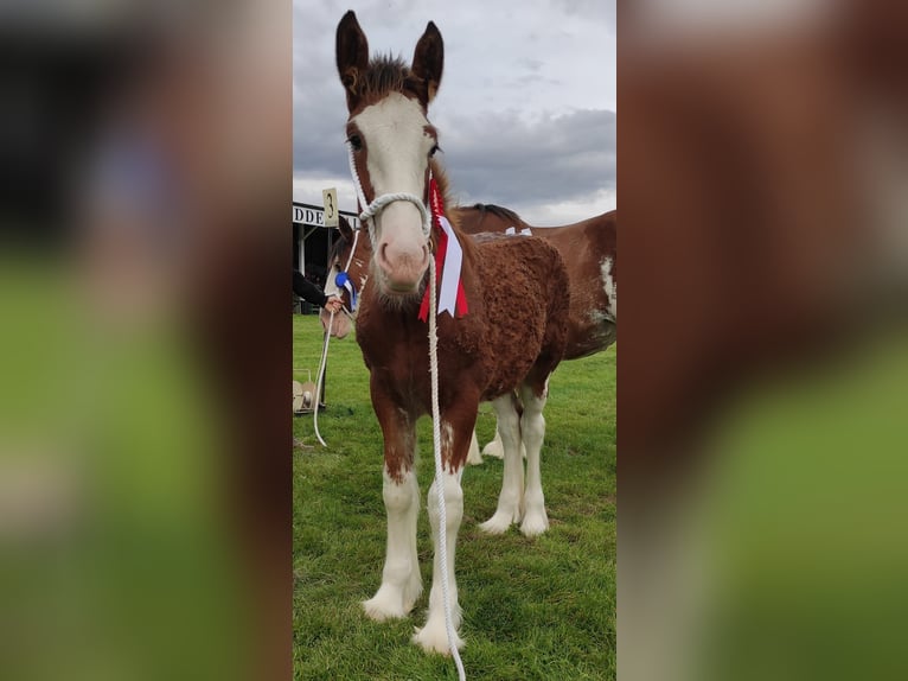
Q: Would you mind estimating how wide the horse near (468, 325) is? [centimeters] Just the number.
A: 48.3
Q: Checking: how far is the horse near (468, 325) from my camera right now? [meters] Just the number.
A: 1.723
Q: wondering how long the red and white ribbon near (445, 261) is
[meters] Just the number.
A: 0.322
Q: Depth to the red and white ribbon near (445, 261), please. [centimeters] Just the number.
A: 164.3
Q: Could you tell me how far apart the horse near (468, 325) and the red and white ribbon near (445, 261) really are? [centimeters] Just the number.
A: 17.2
